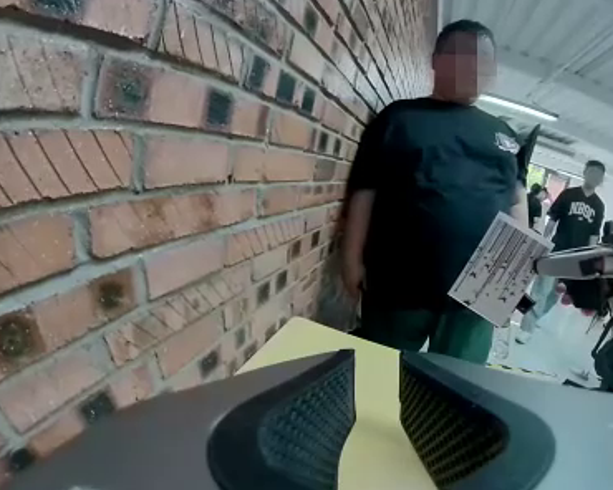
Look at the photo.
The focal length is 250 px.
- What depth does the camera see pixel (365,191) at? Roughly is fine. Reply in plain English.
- In this image, the depth of pixel (365,191) is roughly 0.73 m.
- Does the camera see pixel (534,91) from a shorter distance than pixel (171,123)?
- nope
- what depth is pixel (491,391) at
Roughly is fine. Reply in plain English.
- Looking through the camera, pixel (491,391) is about 0.06 m away.
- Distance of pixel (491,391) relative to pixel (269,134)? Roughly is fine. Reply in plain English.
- Going straight from pixel (269,134) to pixel (491,391) covers 0.39 m.
